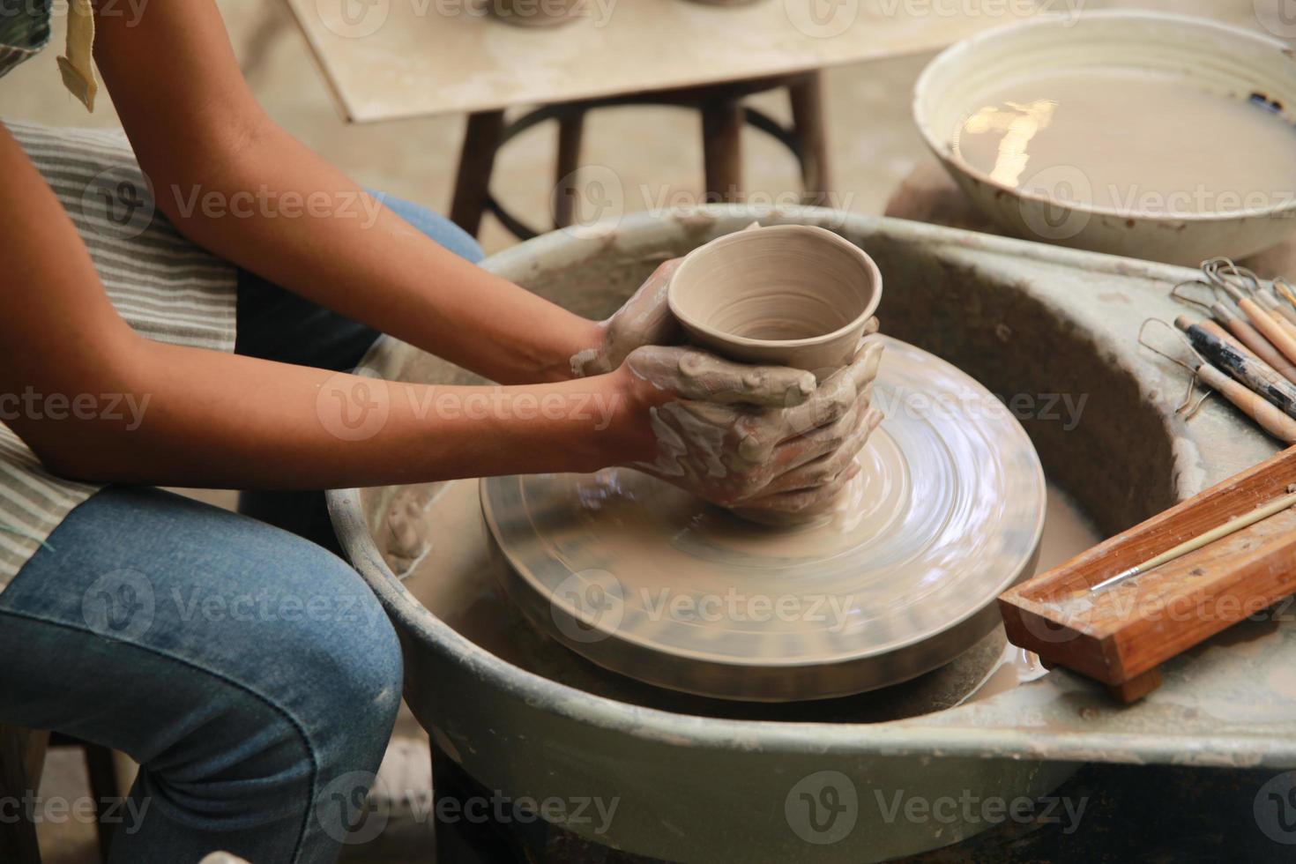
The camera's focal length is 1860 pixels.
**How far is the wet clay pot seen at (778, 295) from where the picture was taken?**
99.4 centimeters

